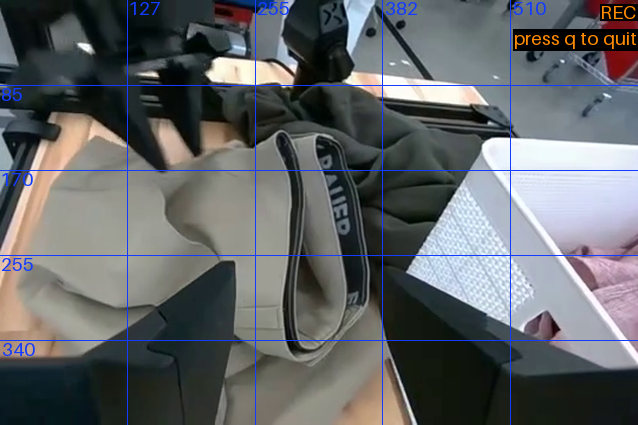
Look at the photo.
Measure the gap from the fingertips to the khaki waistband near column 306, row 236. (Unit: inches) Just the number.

8.2

